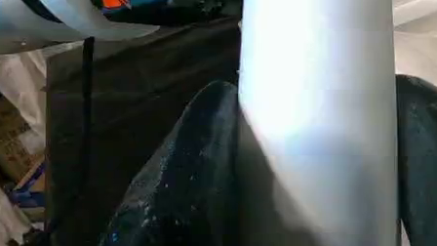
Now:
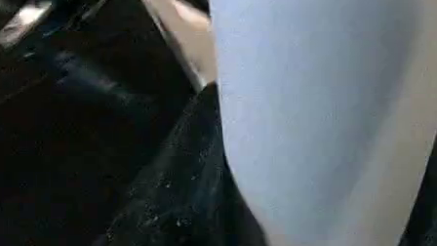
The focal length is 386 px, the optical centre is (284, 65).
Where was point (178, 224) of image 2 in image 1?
on the gripper
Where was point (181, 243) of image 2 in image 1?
on the gripper
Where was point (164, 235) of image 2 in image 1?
on the gripper
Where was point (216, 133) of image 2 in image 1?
on the gripper
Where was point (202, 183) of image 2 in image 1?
on the gripper
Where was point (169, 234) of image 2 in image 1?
on the gripper
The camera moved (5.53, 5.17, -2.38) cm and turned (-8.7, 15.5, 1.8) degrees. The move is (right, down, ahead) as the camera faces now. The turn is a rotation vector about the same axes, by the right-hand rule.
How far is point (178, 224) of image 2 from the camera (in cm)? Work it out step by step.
Match in image 1: it moves with the camera, so can't triangulate
Depth ~ 6.2 cm
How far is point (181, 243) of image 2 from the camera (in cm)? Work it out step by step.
Match in image 1: it moves with the camera, so can't triangulate
Depth ~ 6.3 cm
